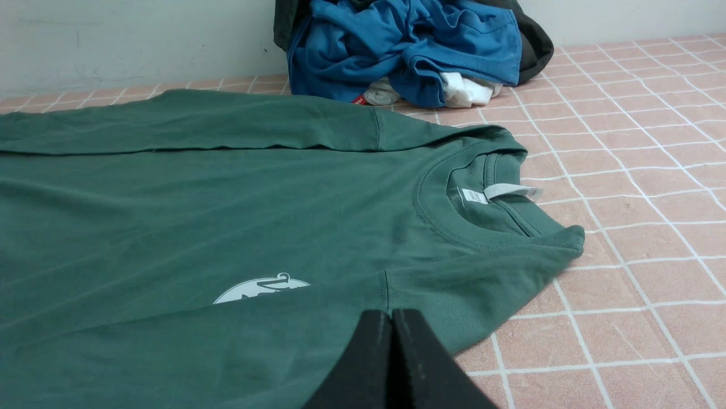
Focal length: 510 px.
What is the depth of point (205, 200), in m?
0.420
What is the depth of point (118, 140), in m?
0.514
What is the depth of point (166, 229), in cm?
38.4
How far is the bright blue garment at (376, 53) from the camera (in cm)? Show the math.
Physical size ≈ 26.1 cm
Edge pixels: (288, 53), (520, 53)
Size in pixels = 520 − 288 = 232 px
Depth = focal length × physical size / size in pixels = 510 × 26.1 / 232 = 57.4 cm
